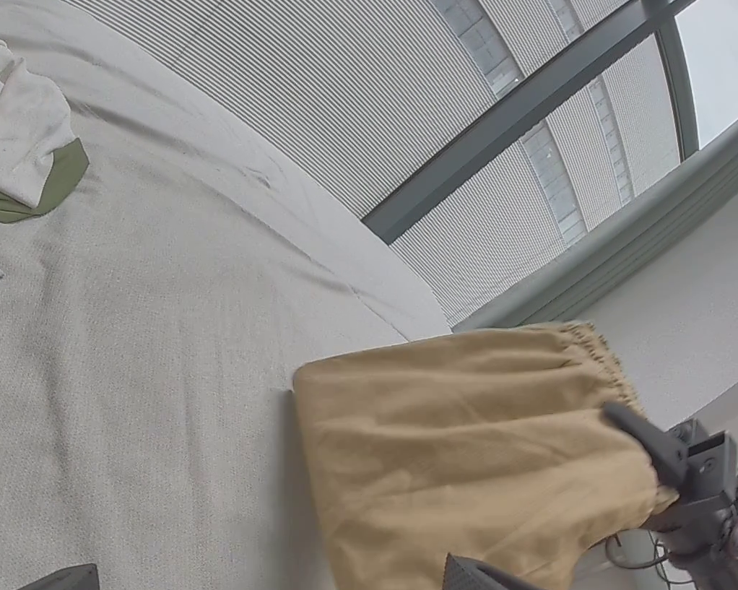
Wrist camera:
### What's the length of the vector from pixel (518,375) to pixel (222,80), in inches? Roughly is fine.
Roughly 48 inches.

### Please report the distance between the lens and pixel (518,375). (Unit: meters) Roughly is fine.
About 0.26 meters from the camera.

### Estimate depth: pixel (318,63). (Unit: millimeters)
Roughly 1160 millimeters.

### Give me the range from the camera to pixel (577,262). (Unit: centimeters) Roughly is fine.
I'd estimate 179 centimeters.

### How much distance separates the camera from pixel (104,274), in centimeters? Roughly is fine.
Maybe 25 centimeters.

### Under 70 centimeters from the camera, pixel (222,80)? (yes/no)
no

